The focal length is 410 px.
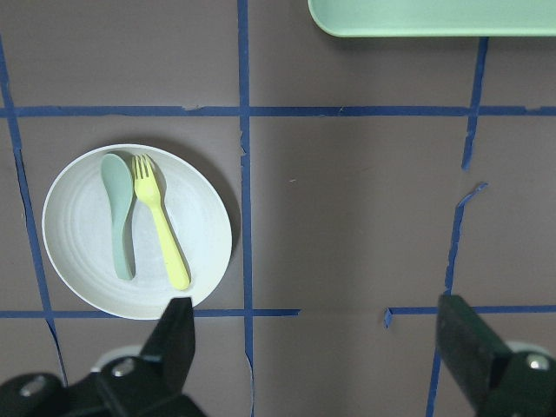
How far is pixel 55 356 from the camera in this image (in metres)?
0.503

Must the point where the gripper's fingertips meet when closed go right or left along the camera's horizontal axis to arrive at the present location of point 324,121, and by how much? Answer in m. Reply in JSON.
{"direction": "right", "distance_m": 0.029}

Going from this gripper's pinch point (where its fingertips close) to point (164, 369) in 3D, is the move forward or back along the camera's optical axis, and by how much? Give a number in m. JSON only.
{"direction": "back", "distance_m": 0.049}

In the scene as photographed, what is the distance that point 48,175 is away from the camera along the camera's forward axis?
0.435 meters

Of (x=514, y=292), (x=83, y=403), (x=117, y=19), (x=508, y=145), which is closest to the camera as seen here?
(x=83, y=403)

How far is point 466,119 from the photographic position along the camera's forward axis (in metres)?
0.425

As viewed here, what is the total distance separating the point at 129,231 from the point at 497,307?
44.2 centimetres

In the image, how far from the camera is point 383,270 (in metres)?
0.475

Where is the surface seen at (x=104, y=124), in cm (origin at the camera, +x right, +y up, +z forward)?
(-18.7, 8.5, 42.0)

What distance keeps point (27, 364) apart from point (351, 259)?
1.387 ft

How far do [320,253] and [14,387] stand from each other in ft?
1.279

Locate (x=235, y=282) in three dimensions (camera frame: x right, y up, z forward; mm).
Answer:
(-58, -89, 477)

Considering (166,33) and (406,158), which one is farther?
(406,158)

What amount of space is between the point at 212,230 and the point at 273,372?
206 mm

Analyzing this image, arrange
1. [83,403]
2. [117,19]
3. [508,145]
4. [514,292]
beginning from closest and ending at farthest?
1. [83,403]
2. [117,19]
3. [508,145]
4. [514,292]

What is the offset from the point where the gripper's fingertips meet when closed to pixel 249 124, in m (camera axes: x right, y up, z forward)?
(-0.048, 0.124, 0.264)

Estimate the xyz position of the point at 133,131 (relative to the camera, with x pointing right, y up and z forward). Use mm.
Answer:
(-158, 79, 423)

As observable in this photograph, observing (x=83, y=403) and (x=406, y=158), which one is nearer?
(x=83, y=403)

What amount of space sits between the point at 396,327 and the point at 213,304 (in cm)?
22.5

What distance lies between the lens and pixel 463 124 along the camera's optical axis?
1.400ft

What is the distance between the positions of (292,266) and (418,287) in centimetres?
15.3

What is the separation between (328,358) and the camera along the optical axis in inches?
20.08

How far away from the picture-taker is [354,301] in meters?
0.487

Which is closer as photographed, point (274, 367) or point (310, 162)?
point (310, 162)

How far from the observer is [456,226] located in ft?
1.511

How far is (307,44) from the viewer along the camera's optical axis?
40.0 centimetres

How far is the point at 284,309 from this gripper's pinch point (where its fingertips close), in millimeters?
340
